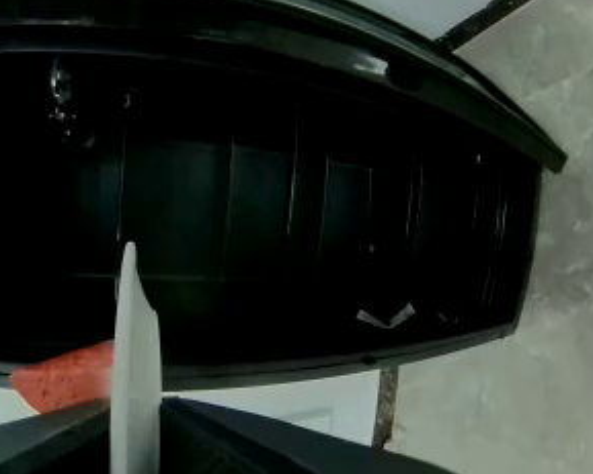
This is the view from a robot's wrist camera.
### depth from camera for pixel (156, 165)
Tell me briefly.
541mm.

### Is pixel (171, 198) more in the foreground than pixel (409, 52)? Answer yes or no.
No

### Along the viewing direction, how far away is pixel (177, 259)? Tell me briefly.
Around 579mm.

### depth from camera for pixel (150, 255)
Answer in a sentence.
I'd say 550mm.

